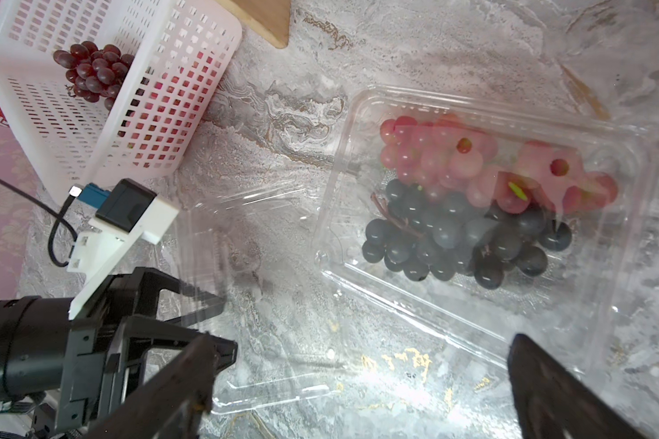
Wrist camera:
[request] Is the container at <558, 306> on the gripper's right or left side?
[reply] right
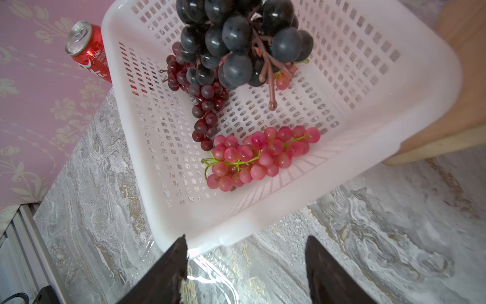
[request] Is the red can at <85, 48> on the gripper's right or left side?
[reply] left
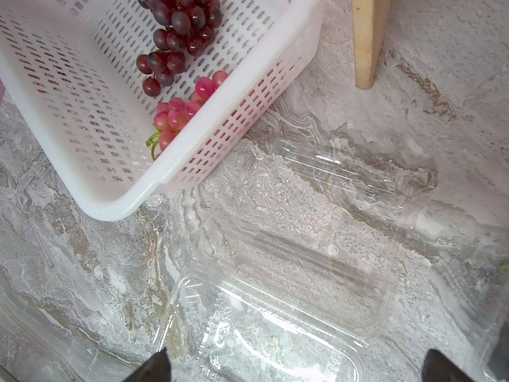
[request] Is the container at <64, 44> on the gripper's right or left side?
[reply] left
